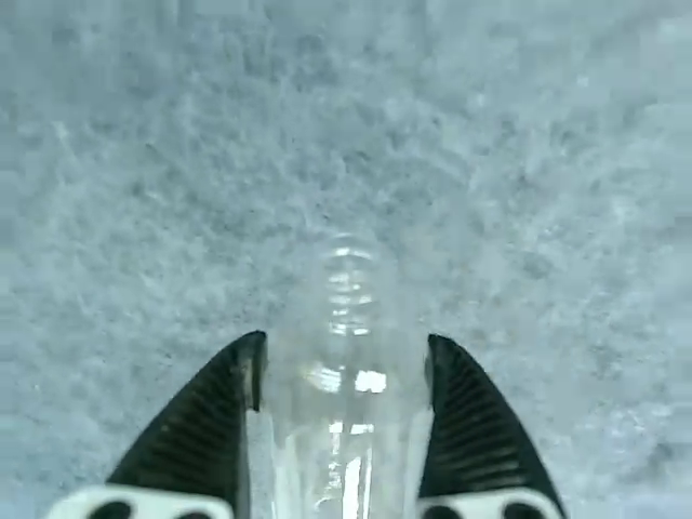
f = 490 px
### How much deeper does the spot at (231, 273) sit in the image than the spot at (463, 71), in inches?
1.5

### How much deeper does the spot at (87, 337) sit in the image than the spot at (562, 106), in inches?
2.4

### How much deeper does the spot at (265, 230) sit in the image than the spot at (674, 143), in inches?
1.0

### Taking depth into account, what's the distance between the spot at (562, 106) and the spot at (231, 273), in inches?
3.8

### Need depth of the spot at (77, 98) from the camera. [inches]
4.7

